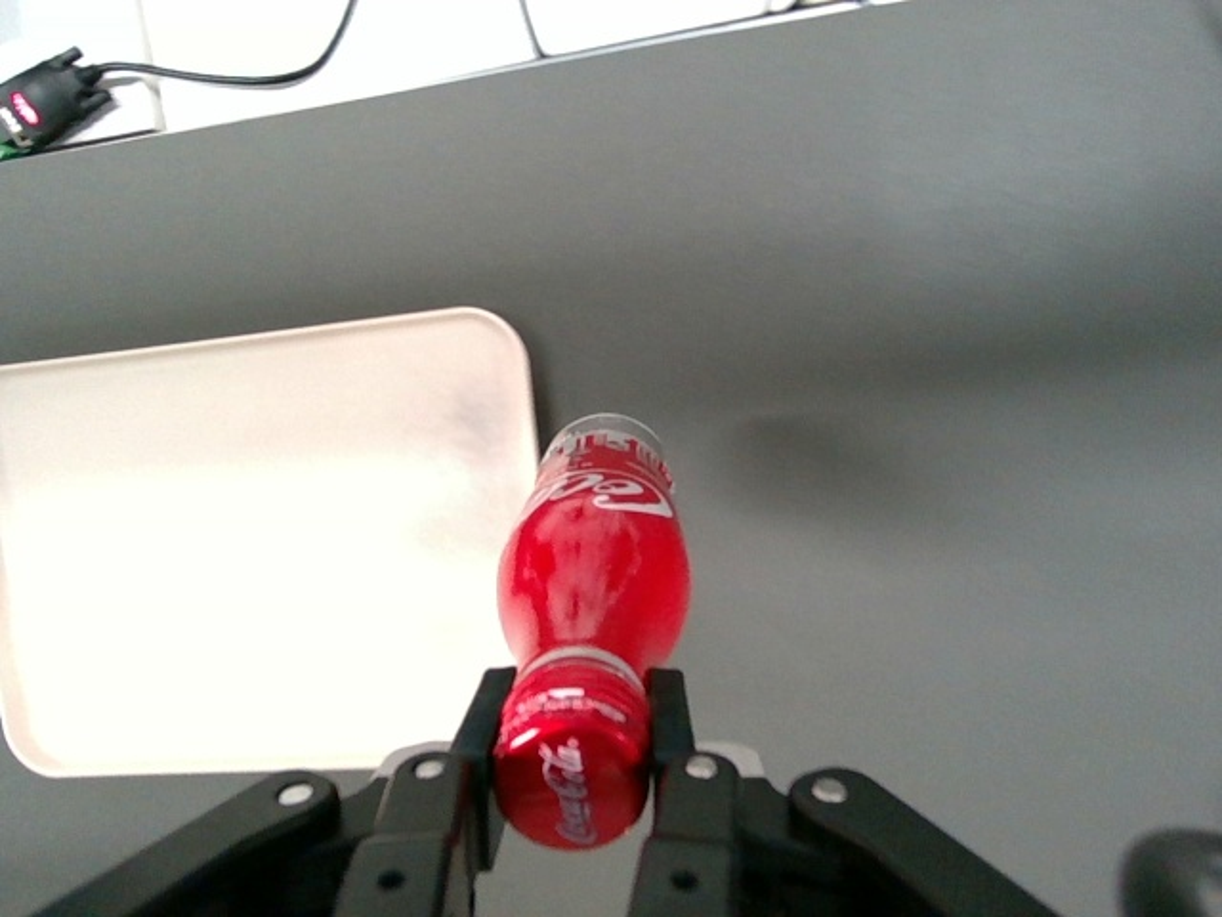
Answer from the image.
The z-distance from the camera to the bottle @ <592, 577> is 6 in.
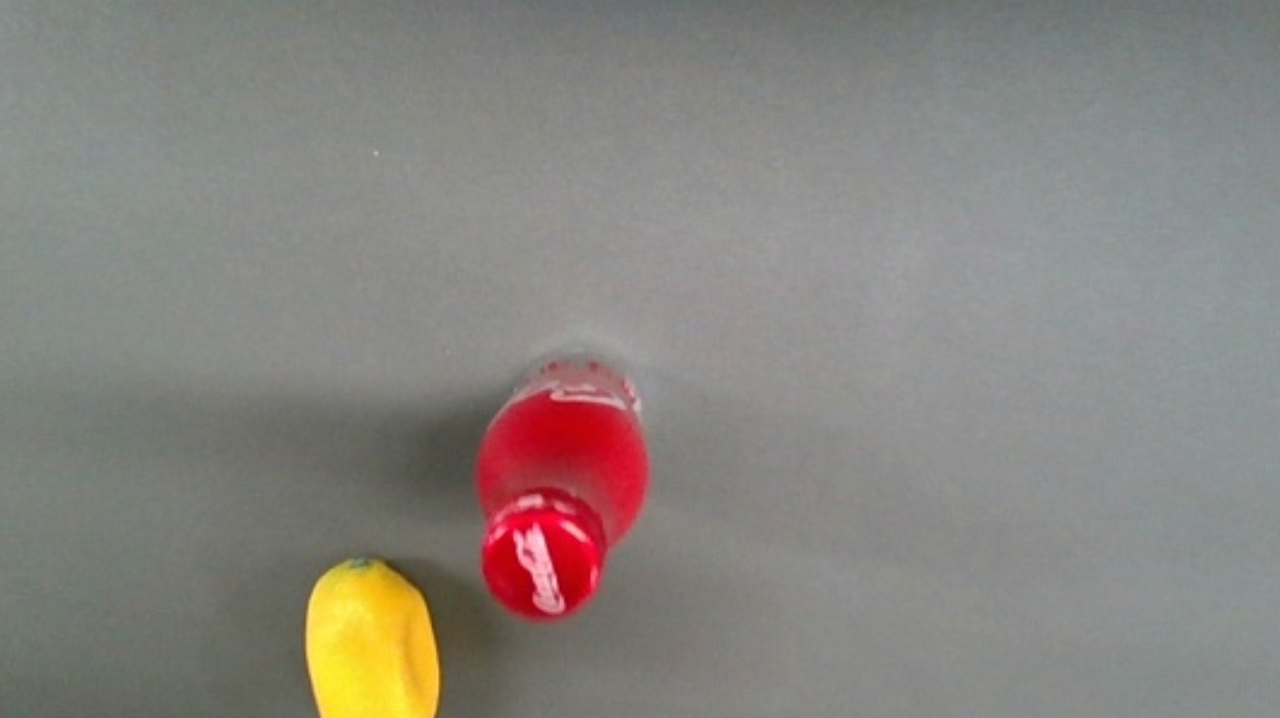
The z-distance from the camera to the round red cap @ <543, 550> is 8 in.
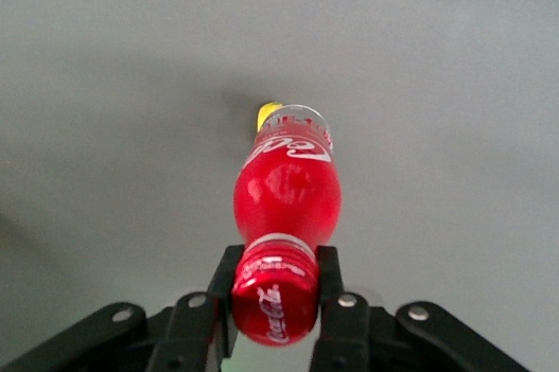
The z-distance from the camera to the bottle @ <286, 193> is 6 in.
